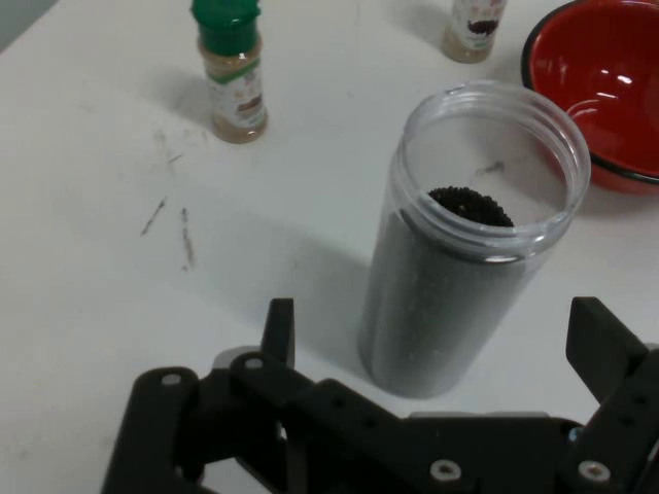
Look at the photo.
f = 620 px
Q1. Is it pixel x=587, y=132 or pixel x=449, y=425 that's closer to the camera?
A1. Pixel x=449, y=425 is the nearer one.

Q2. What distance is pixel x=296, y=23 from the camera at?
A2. Close to 48.2 centimetres.

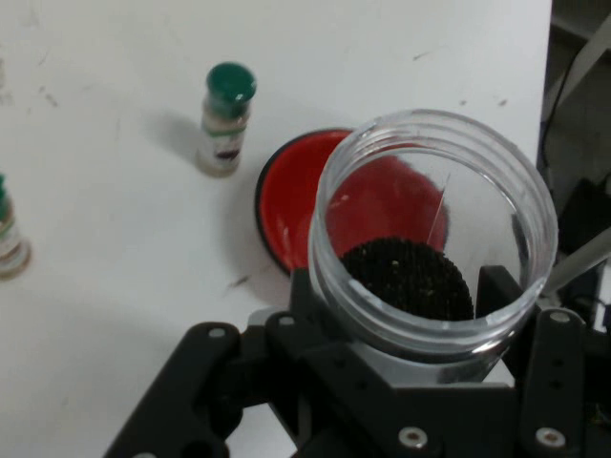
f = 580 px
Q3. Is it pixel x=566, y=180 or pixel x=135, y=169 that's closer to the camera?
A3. Pixel x=135, y=169 is the nearer one.

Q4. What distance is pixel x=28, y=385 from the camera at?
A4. Close to 39.5 centimetres.

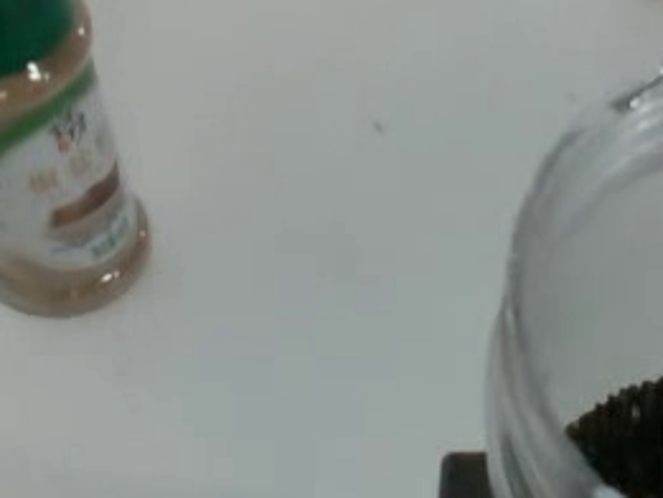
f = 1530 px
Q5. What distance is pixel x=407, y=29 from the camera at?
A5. Close to 40.8 centimetres.

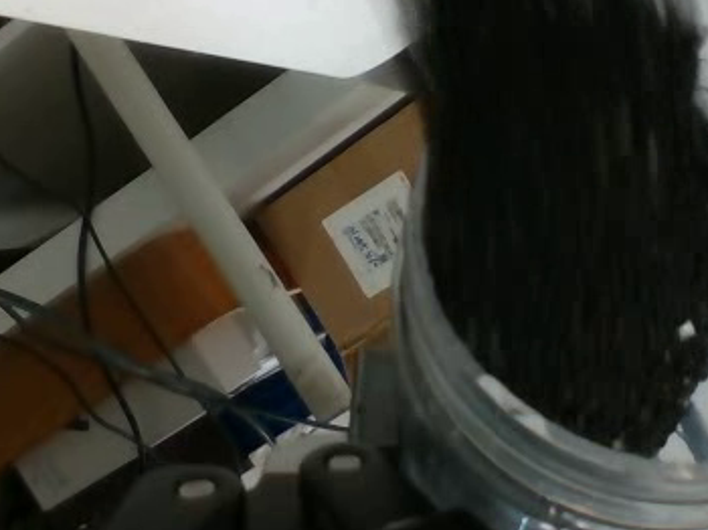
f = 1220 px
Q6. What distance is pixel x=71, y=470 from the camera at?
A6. Close to 125.6 centimetres.

